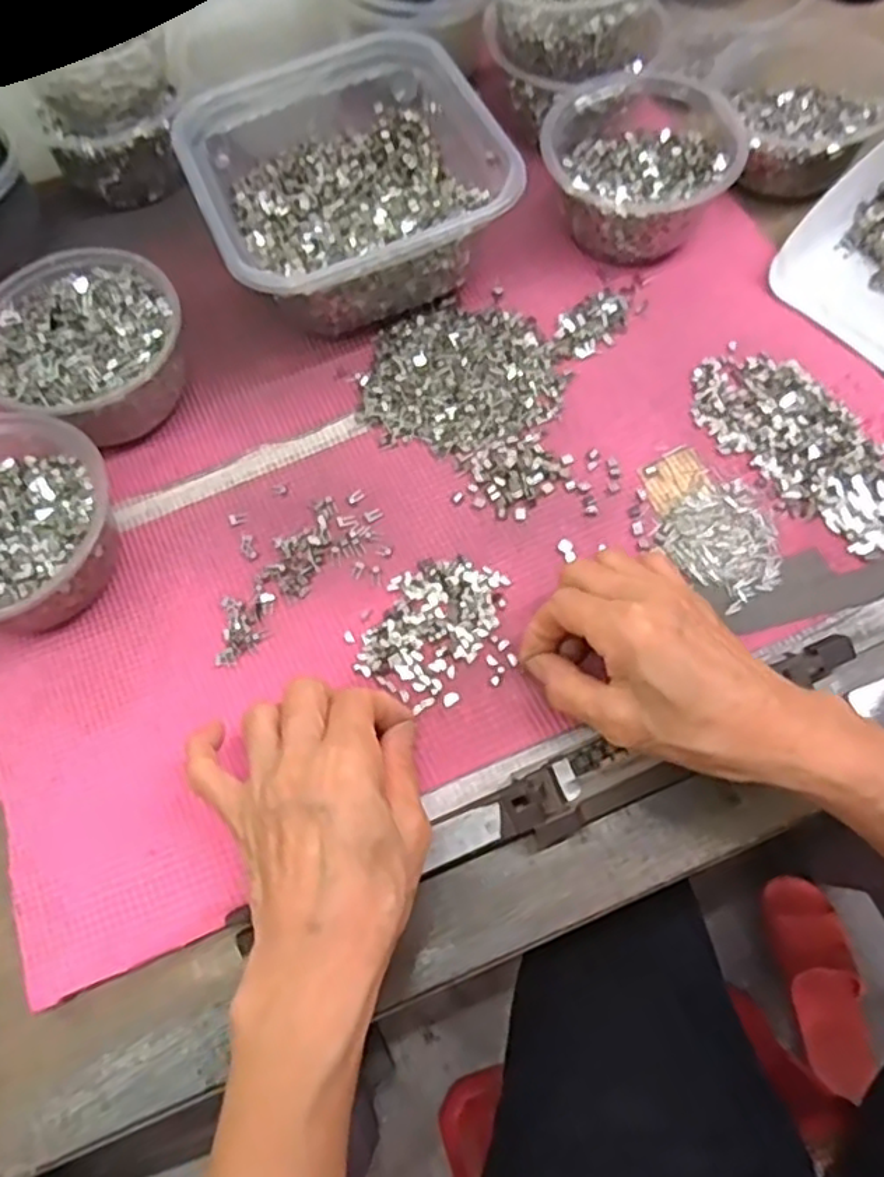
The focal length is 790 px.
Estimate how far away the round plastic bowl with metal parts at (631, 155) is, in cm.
48.9
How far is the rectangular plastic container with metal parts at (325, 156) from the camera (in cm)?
48.8
